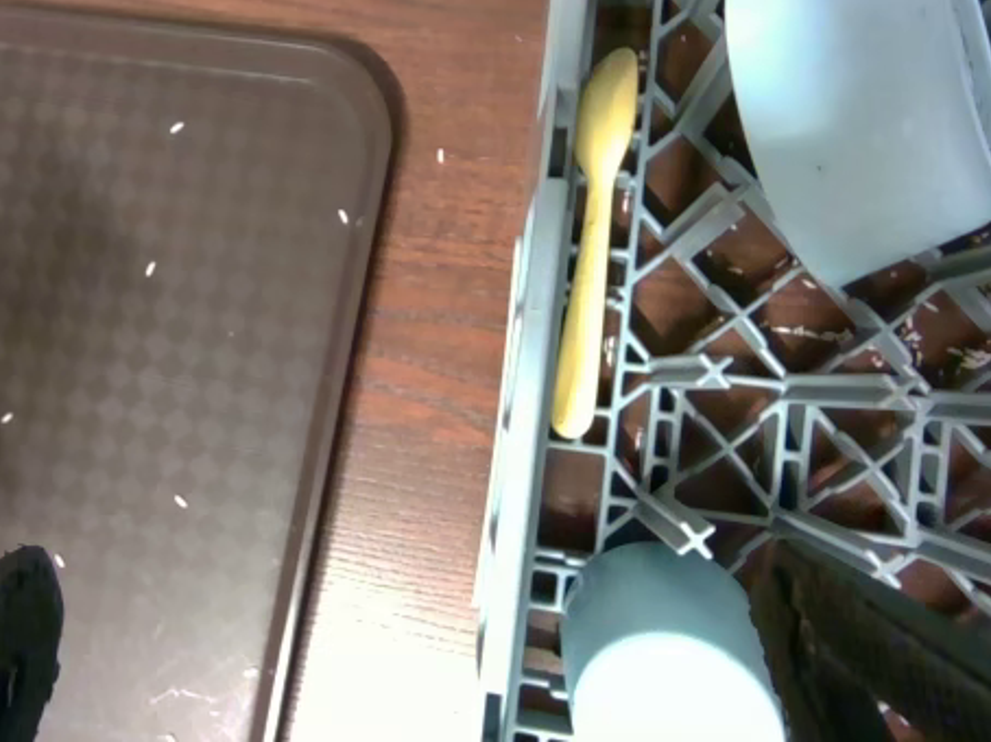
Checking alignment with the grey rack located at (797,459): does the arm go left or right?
right
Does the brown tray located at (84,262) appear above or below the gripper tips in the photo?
Above.
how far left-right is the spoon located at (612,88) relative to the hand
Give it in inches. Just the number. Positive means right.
3.3
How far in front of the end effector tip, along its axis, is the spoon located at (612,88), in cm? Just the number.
22.4
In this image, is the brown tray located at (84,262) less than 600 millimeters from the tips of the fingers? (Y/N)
Y.
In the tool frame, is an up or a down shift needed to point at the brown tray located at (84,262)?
down
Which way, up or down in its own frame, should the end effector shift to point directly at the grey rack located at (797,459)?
down
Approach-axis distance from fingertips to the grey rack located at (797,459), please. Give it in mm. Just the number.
163
